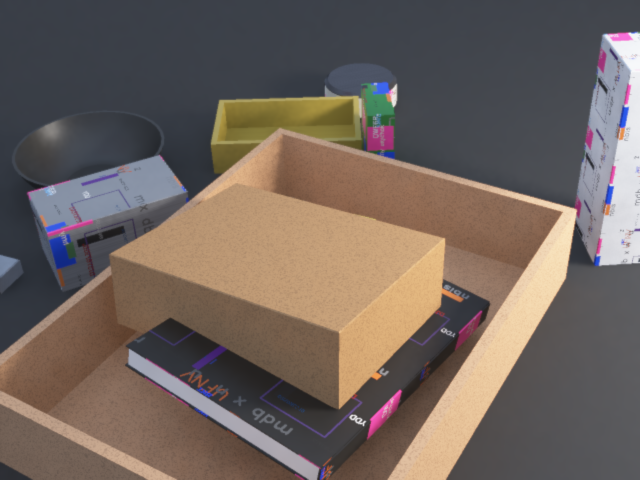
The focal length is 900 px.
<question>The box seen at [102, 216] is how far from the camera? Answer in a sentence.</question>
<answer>It's about 31.2 inches away.</answer>
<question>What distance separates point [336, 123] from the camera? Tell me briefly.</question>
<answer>40.8 inches.</answer>
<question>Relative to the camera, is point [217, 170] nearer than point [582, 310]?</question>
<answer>Nope.</answer>
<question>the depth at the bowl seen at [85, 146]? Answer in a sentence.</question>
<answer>Its depth is about 39.1 inches.</answer>
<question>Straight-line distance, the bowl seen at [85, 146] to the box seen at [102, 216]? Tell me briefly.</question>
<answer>Close to 8.9 inches.</answer>
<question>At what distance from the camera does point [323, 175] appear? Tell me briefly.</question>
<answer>34.8 inches or so.</answer>
